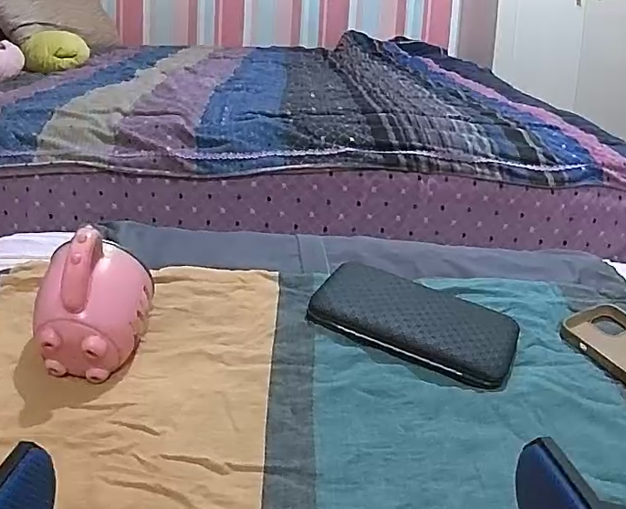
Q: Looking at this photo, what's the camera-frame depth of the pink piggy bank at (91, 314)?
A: Estimated at 0.322 metres.
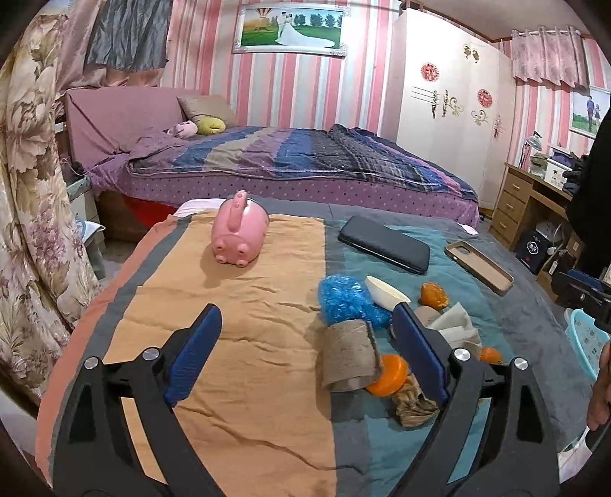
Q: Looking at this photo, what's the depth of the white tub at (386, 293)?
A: Estimated at 0.238 metres.
